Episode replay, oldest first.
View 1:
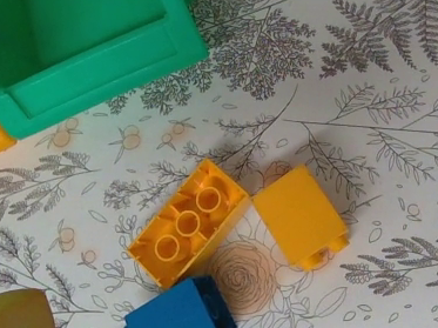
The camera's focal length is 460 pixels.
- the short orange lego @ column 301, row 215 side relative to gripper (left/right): right
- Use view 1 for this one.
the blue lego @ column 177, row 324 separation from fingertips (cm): 14
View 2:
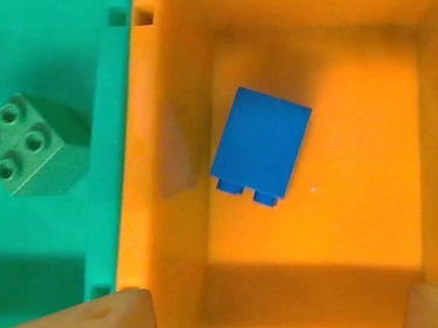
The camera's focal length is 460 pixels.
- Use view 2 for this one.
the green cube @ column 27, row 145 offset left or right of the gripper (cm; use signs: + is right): -10
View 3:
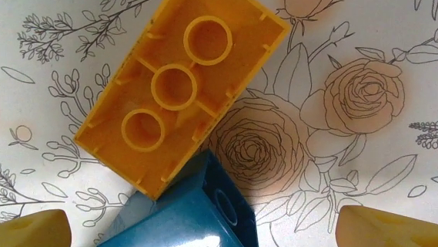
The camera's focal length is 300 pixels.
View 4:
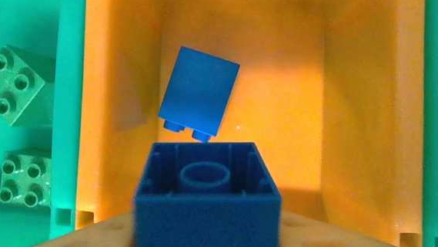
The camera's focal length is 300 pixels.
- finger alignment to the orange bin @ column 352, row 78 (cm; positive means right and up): [7, 3]
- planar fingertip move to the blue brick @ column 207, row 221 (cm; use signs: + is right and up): [0, 2]
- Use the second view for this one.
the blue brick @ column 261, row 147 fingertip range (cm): 10
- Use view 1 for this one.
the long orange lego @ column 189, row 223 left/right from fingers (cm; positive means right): -4
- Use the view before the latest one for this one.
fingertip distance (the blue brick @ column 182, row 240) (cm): 1
